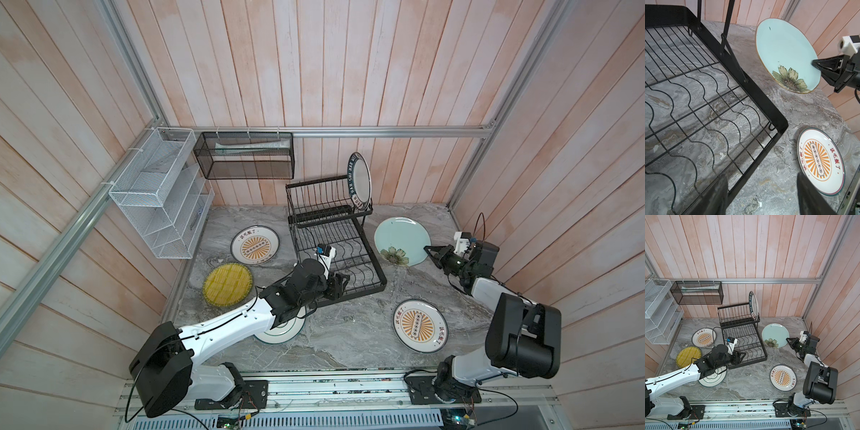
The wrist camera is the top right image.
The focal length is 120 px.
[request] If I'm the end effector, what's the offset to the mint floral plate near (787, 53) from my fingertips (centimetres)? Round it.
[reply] 7 centimetres right; 7 centimetres up; 28 centimetres forward
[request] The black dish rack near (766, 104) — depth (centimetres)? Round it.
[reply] 31 centimetres
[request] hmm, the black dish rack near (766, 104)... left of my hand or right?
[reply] right
